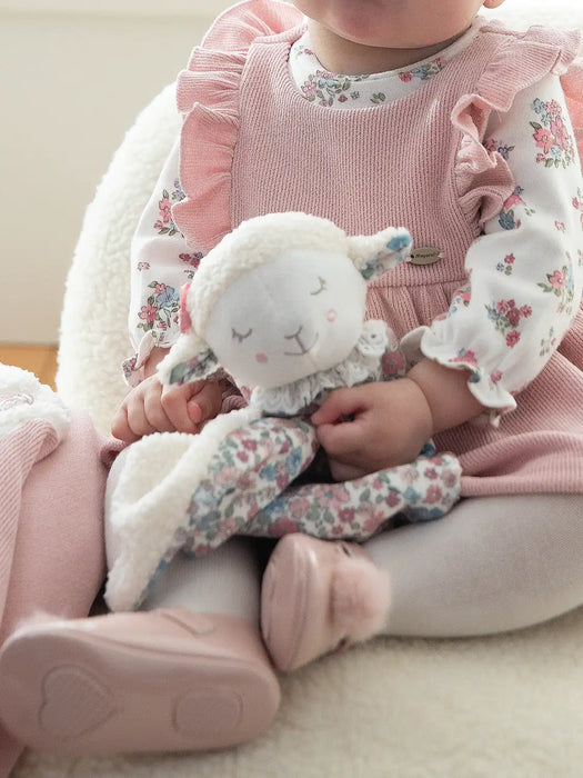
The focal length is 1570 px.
the lamb comforter toy width across (m):
0.177
the ruffled cuff located at 461,361 vs the pom pom on shoe located at 360,599 (larger):
ruffled cuff
breadth of the pink baby shoe located at 320,599 (m):
0.064
